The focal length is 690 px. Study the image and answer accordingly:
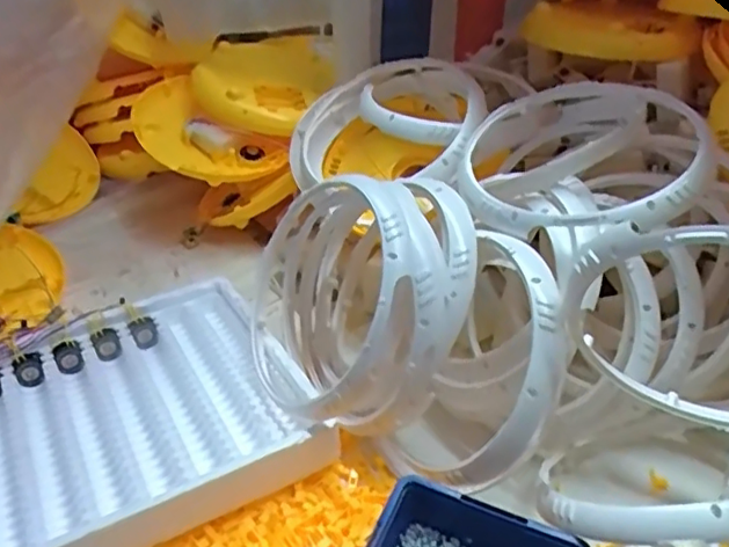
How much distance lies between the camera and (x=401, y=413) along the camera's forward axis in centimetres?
47.9

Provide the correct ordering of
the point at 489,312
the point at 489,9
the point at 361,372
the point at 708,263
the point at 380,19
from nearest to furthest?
1. the point at 361,372
2. the point at 708,263
3. the point at 489,312
4. the point at 380,19
5. the point at 489,9

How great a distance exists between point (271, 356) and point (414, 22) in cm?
41.0

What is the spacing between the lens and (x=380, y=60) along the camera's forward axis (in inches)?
29.18

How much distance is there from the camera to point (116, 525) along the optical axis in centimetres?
42.3

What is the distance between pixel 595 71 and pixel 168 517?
637 mm

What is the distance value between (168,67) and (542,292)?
659mm

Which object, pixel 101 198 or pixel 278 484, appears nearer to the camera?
pixel 278 484

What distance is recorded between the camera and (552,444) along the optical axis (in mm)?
503

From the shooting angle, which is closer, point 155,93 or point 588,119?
point 588,119

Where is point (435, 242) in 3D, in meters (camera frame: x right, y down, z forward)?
(0.048, -0.021, 0.468)

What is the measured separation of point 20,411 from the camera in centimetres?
55.3

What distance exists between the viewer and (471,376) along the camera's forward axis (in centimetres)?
51.1

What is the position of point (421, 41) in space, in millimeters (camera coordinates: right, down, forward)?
(63, -259, 766)

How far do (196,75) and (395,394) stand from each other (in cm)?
52.3

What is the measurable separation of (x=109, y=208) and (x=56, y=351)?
27.3cm

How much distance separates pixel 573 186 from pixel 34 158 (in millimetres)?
510

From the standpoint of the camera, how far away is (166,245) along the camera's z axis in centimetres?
80.5

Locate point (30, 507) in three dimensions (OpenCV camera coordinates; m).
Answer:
(-0.222, 0.155, 0.454)

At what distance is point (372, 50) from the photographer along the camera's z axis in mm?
741

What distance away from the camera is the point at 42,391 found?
57.0 cm

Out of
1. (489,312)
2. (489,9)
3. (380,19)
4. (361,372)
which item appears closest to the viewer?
(361,372)

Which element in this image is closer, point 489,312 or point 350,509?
point 350,509
